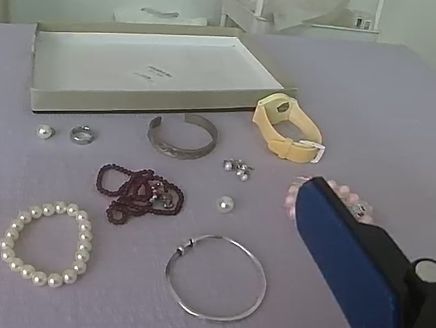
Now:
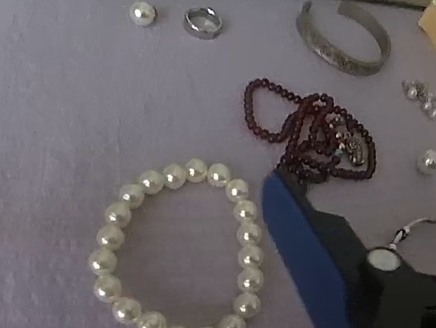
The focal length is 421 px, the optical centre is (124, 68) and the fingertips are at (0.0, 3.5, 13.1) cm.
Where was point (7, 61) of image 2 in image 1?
out of view
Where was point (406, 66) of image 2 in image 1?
[232, 149]
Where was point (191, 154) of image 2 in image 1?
[58, 200]
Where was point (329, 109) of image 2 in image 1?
[151, 178]
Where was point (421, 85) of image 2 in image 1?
[236, 160]
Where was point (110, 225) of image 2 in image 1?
[12, 229]
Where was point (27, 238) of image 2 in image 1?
out of view
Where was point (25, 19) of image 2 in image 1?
out of view
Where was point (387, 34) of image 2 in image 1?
[218, 130]
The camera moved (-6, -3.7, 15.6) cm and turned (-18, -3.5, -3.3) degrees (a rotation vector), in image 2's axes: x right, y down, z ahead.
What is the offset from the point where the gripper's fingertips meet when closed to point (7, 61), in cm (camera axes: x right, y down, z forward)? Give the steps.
Match in image 1: out of view, so can't triangulate
Depth by eye ≈ 19.8 cm
Right of the camera ≈ -5.7 cm
Down from the camera ≈ -0.3 cm
From the fingertips = (right, down, depth) - fingertips = (-5.7, -0.3, 19.8) - (0.0, 3.5, 13.1) = (-5.7, -3.8, 6.7) cm
Between the fingers? no
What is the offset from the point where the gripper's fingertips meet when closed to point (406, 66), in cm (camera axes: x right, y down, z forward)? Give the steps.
Match in image 1: (232, 149)
Lens distortion: too large to triangulate
Depth by eye ≈ 23.2 cm
Right of the camera ≈ 18.6 cm
Down from the camera ≈ -0.2 cm
From the fingertips = (right, down, depth) - fingertips = (18.6, -0.2, 23.2) - (0.0, 3.5, 13.1) = (18.6, -3.7, 10.1) cm
Between the fingers? no
